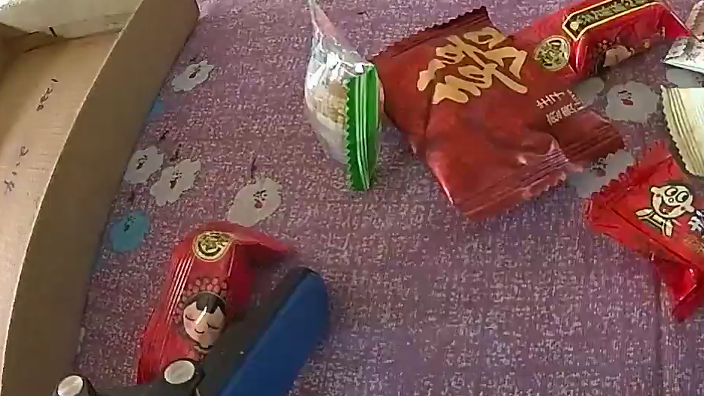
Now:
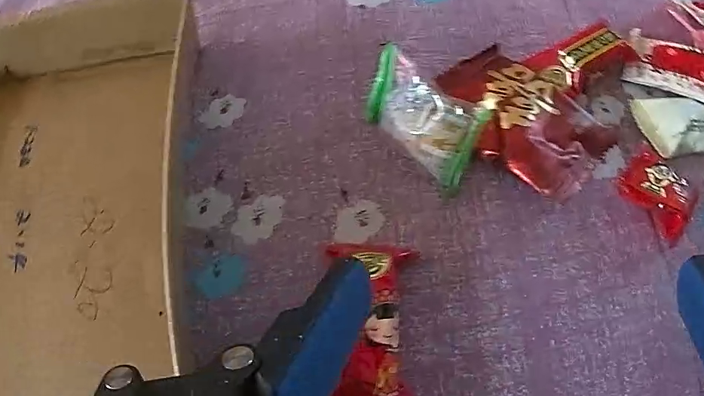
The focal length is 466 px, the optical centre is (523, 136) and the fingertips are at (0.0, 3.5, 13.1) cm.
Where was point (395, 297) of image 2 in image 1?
[224, 291]
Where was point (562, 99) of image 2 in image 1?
[548, 77]
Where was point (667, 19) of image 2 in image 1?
out of view
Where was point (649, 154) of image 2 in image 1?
[667, 166]
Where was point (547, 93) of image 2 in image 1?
[517, 65]
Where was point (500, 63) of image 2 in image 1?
[469, 30]
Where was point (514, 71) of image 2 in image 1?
[479, 35]
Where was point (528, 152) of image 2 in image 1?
[450, 137]
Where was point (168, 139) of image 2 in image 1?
[83, 103]
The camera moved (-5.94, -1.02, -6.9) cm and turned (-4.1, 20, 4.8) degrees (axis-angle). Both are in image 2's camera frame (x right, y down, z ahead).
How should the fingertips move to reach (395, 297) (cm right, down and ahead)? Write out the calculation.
In image 1: (224, 291)
Lens distortion: too large to triangulate
Estimated depth: about 13.5 cm
Right of the camera: about -4.0 cm
Down from the camera: about 5.0 cm
Offset = (right, down, depth) - fingertips = (-4.0, 5.0, 13.5) - (0.0, 3.5, 13.1) = (-4.0, 1.5, 0.4) cm
If I closed now, would that point be between the fingertips? maybe
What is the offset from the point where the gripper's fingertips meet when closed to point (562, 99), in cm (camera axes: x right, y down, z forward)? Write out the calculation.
In image 1: (548, 77)
Lens distortion: small
Without the rotation = (548, 77) rotated by (4.1, -20, -4.8) degrees = (374, 44)
Disparity in x = 374 - 562 = -188 px
Pixels from centre = 374 - 523 = -149 px
Depth = (focal length * move right - pixels from centre * move ahead) / disparity = (466 * (-5.94) - (-149) * (-6.9)) / (-188) = (-2768.04 - 1028.1) / (-188) = -3796.14 / (-188) = 20.2 cm
Right of the camera = (x - centre x) * depth / focal length = (562 - 523) * 20.2 / 466 = 1.7 cm
Down from the camera = (y - centre y) * depth / focal length = (99 - 136) * 20.2 / 466 = -1.6 cm
Offset = (right, down, depth) - fingertips = (1.7, -1.6, 20.2) - (0.0, 3.5, 13.1) = (1.7, -5.1, 7.1) cm
If I closed now, would that point be between the fingertips? no
